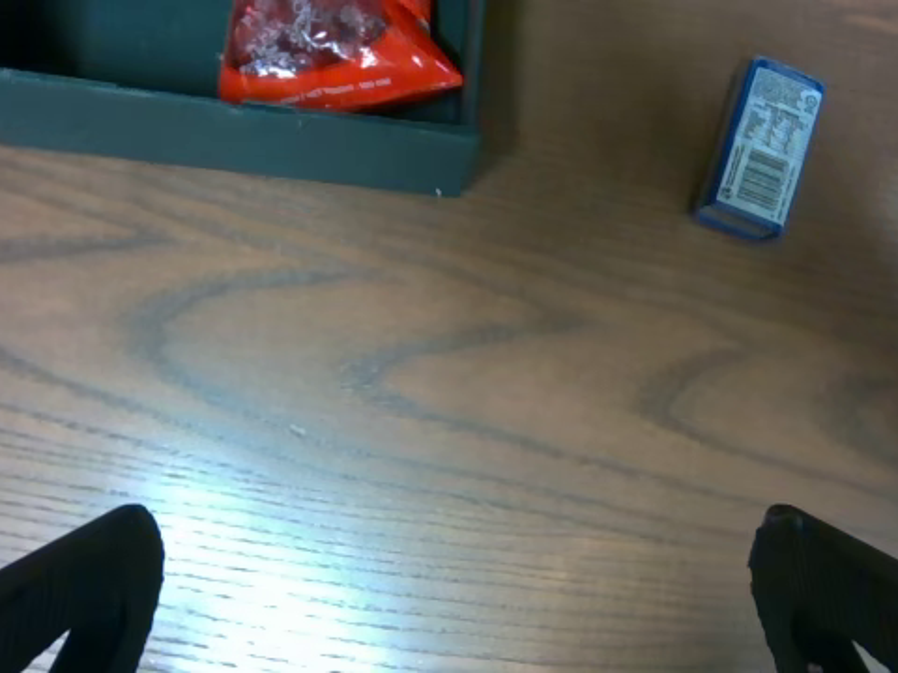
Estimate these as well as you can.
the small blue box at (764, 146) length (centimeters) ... 8.1
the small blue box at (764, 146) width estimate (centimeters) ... 3.9
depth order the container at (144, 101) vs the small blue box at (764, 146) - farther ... small blue box
